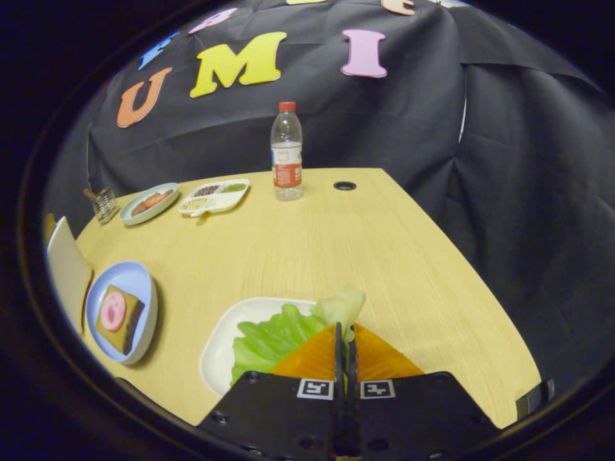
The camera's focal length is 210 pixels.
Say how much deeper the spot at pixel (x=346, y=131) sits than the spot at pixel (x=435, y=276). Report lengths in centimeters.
42.5 cm

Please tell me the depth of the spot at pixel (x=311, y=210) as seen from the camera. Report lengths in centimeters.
40.1 cm

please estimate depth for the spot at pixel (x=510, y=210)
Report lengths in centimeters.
39.5 cm

